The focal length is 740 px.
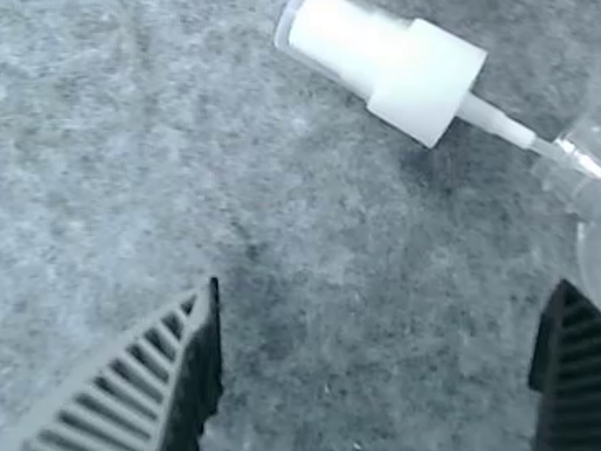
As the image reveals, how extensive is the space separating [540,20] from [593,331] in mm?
79

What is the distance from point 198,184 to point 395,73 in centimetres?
4.4

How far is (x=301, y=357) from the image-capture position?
143 mm

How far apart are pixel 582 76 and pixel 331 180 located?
58mm

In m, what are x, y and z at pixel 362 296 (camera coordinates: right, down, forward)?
(0.012, 0.014, 0.146)

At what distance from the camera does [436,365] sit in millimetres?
145

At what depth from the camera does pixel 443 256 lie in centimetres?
14.8

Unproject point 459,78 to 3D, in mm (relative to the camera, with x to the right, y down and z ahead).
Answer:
(29, -27, 135)

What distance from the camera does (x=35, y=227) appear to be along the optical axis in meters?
0.144

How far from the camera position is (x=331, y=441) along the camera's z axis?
141mm

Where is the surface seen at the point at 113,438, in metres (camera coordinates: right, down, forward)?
(-0.024, 0.028, 0.098)

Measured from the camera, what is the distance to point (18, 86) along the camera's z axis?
0.148 m

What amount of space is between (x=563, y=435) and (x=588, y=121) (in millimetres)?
86

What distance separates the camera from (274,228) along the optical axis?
147 mm

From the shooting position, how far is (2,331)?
14.0 cm

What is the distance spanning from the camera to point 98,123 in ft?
0.486

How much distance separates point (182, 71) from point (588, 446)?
0.103 meters
